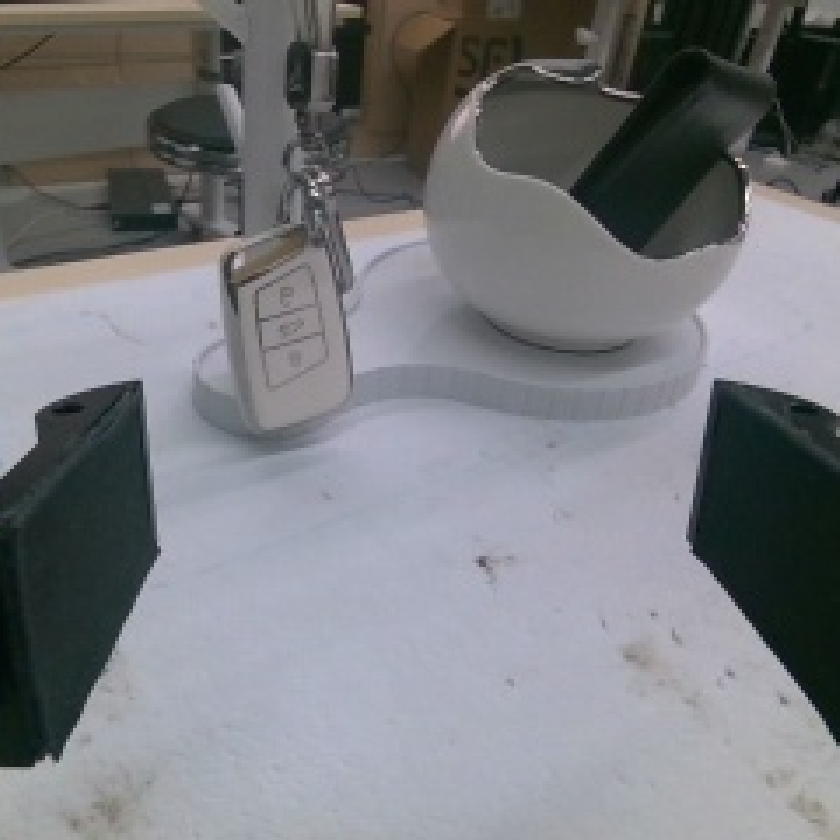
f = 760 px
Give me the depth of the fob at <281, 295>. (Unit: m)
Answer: 0.245 m.
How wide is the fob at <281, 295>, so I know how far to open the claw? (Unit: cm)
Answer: 4.0 cm.
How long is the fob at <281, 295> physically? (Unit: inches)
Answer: 2.5 in.
